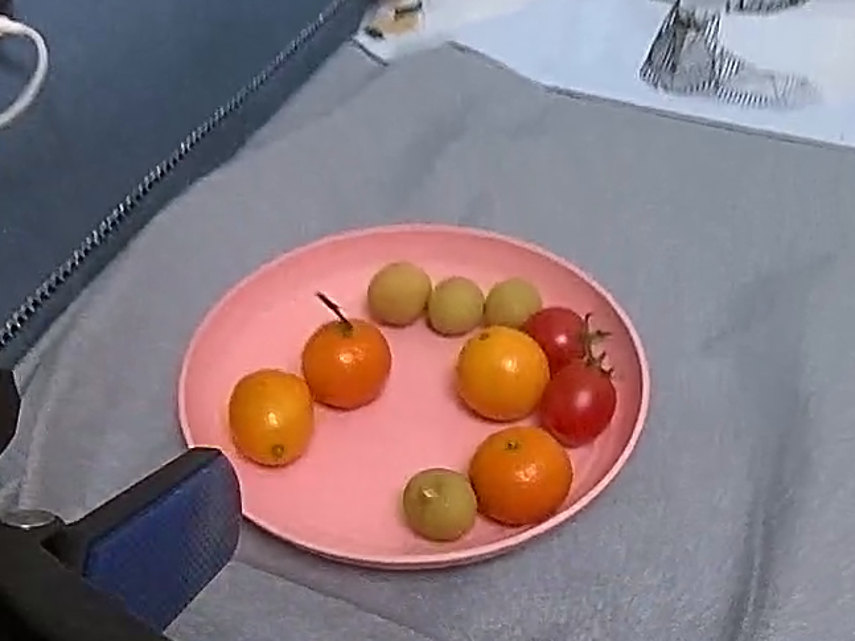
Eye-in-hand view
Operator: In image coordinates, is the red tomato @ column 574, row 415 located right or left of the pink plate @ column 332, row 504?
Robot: right
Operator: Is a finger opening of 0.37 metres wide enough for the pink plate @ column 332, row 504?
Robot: yes
